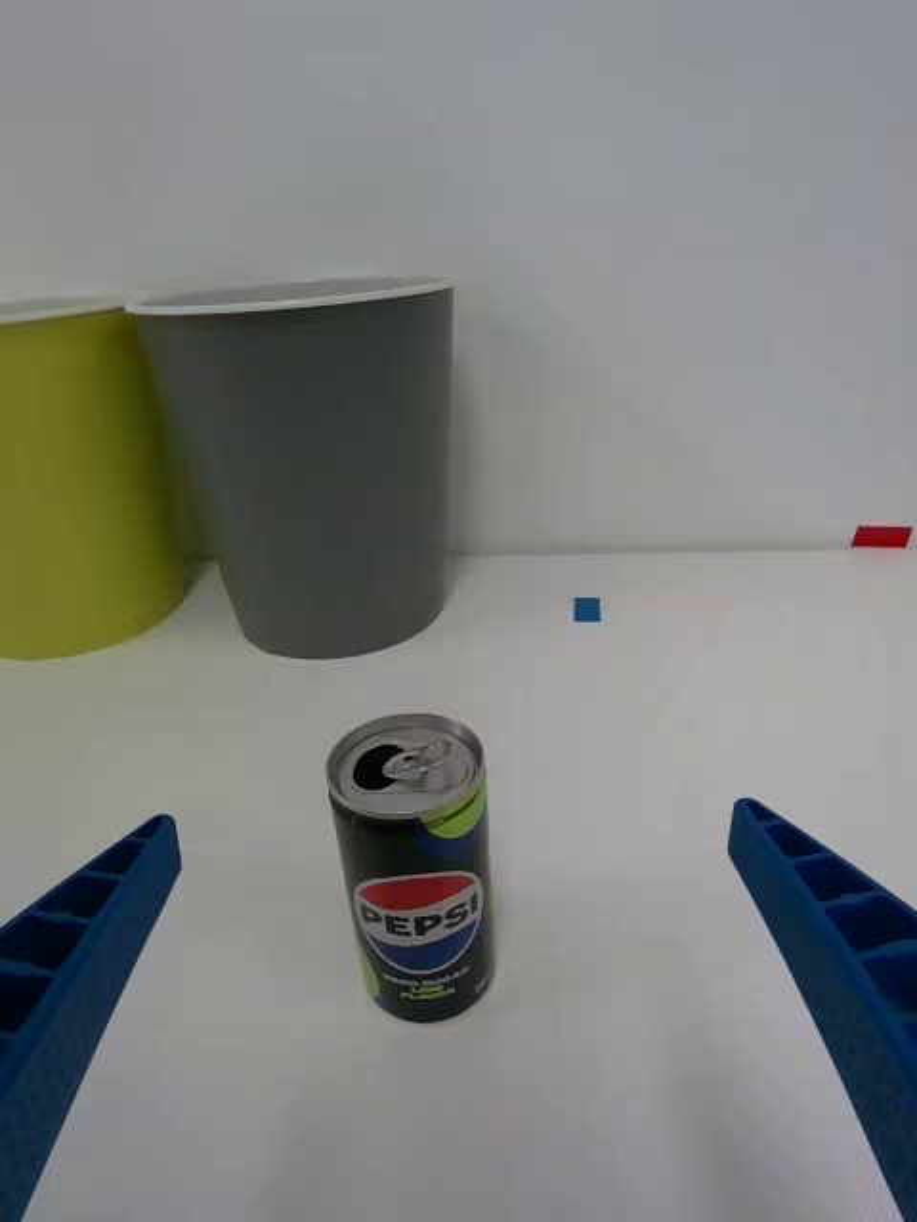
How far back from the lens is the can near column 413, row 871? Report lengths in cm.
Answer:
23.6 centimetres
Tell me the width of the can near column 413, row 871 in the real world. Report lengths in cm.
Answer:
4.9 centimetres
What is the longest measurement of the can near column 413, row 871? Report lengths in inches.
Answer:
4.4 inches
